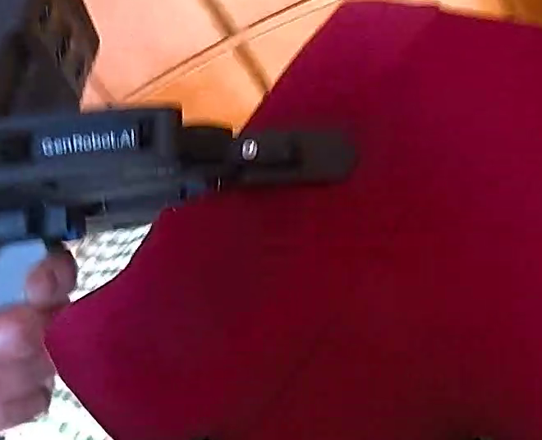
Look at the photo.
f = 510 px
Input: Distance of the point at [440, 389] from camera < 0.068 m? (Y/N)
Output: N
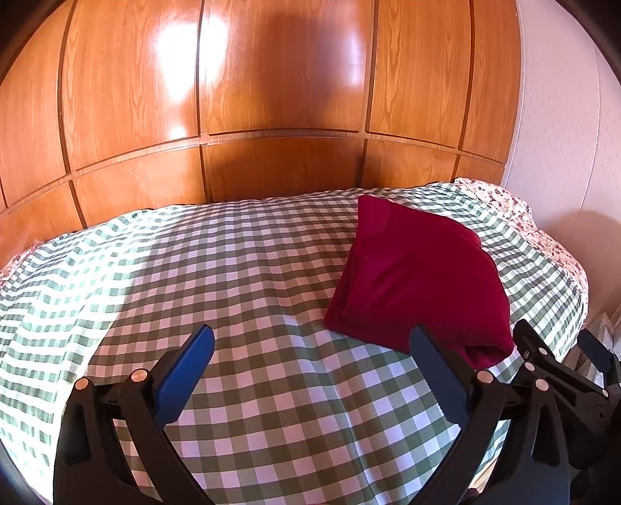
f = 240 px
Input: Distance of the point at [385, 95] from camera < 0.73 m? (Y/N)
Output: Y
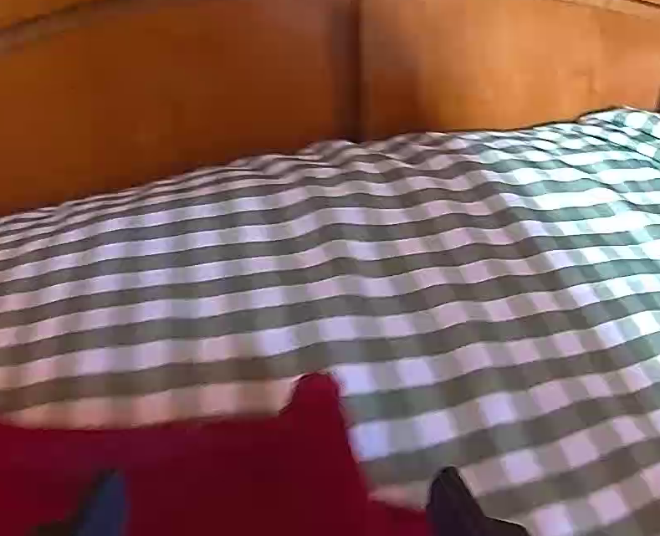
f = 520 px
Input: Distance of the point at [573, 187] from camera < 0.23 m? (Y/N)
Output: N
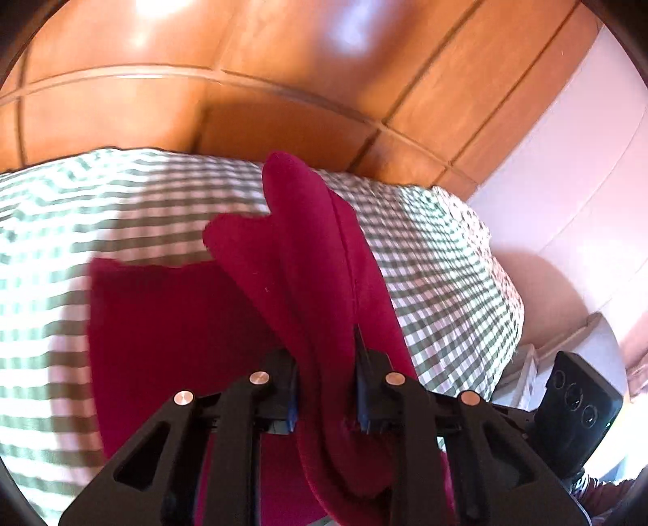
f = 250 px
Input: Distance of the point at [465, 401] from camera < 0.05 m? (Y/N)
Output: N
